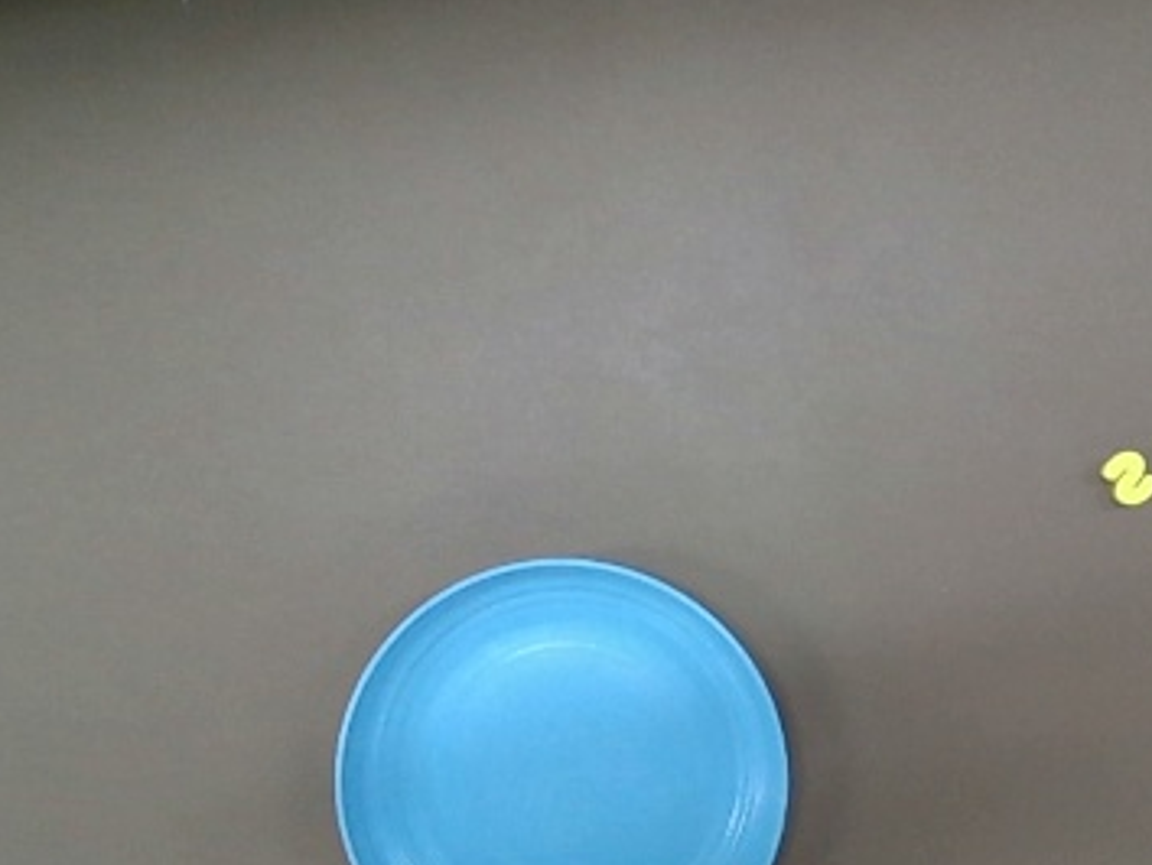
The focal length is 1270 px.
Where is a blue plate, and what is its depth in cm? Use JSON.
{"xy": [564, 778], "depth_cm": 56.7}
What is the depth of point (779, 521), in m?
0.576
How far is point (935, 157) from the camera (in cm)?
57.3
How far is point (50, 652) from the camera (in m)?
0.571
